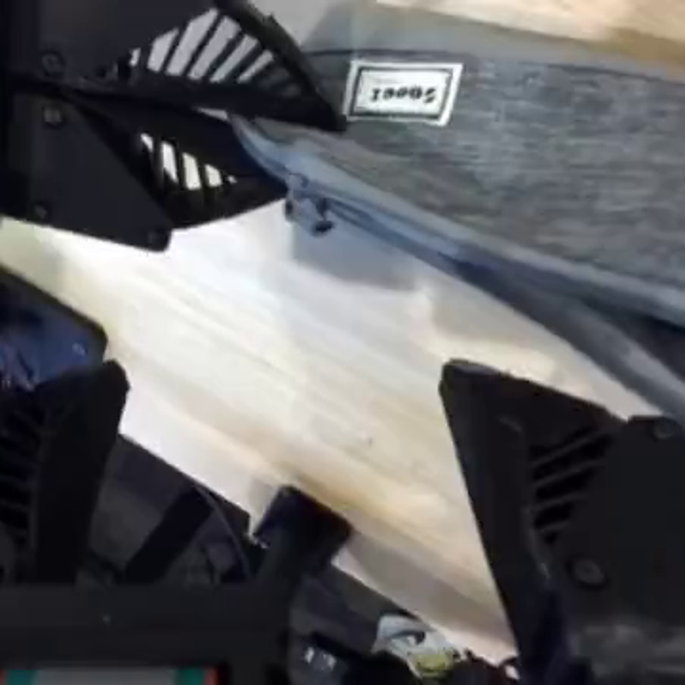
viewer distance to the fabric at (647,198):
180 mm
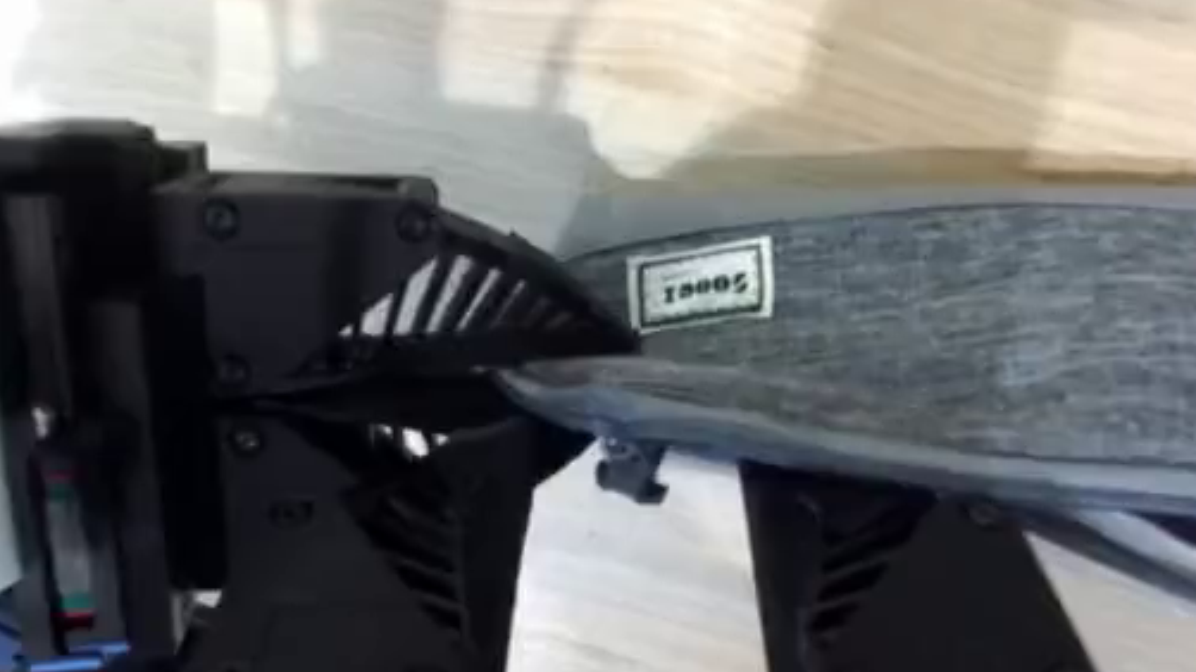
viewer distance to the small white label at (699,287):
213 mm
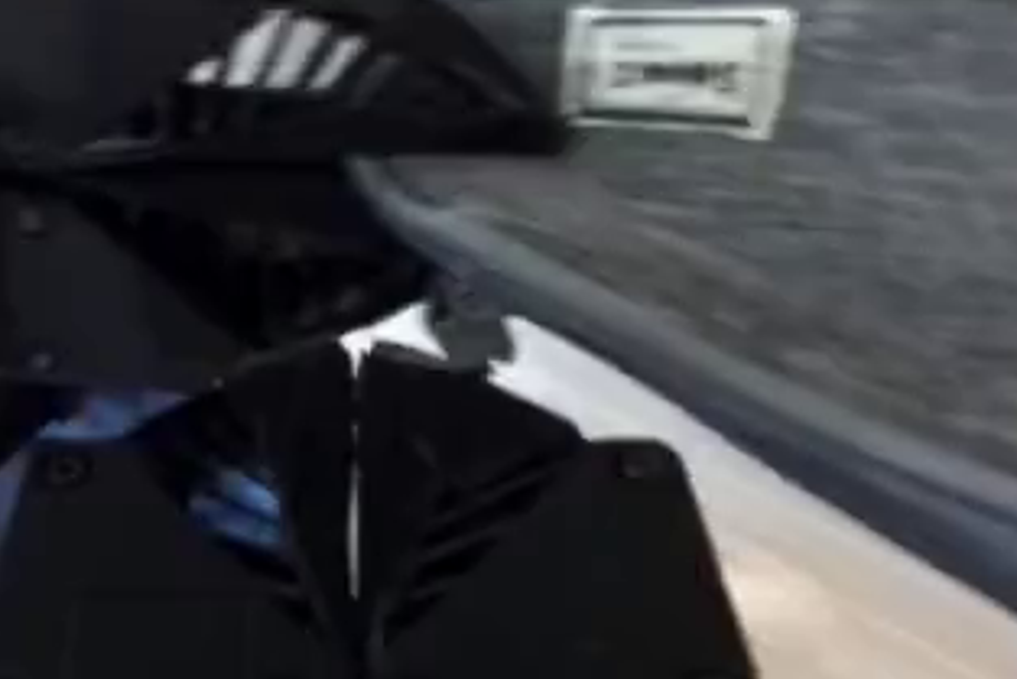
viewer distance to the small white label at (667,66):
194 mm
